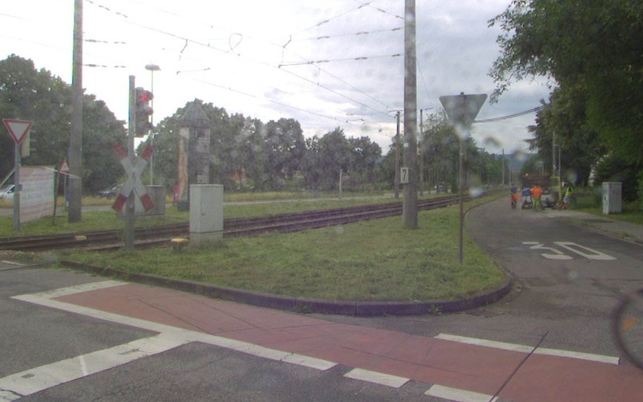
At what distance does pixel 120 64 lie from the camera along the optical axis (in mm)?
18692

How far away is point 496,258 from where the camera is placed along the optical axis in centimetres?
1243

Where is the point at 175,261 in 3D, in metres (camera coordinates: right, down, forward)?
(-2.51, 1.00, 9.27)

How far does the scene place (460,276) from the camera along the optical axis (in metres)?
8.59

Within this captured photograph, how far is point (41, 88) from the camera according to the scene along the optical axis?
54160 millimetres

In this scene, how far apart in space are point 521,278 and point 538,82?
17.1 m

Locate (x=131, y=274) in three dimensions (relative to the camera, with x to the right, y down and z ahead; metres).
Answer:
(-3.04, 1.13, 8.63)

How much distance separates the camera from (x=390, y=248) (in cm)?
1220

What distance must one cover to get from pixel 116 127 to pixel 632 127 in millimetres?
52414

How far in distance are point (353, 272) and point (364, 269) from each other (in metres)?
0.39

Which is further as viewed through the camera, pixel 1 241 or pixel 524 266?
pixel 1 241

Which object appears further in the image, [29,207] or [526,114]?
[526,114]

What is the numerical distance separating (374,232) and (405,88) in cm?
504

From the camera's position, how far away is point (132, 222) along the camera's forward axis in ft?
65.9

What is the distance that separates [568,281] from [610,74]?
18254mm

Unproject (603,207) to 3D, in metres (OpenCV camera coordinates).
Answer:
(14.53, 0.28, 27.69)

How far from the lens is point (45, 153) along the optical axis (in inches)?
2135

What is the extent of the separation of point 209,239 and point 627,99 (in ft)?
61.8

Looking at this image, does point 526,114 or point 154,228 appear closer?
point 154,228

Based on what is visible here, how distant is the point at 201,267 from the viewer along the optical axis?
889cm

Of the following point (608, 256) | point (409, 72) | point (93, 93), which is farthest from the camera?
point (93, 93)

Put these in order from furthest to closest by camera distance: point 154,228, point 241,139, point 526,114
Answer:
point 241,139 → point 526,114 → point 154,228

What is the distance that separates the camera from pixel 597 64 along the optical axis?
65.2 feet
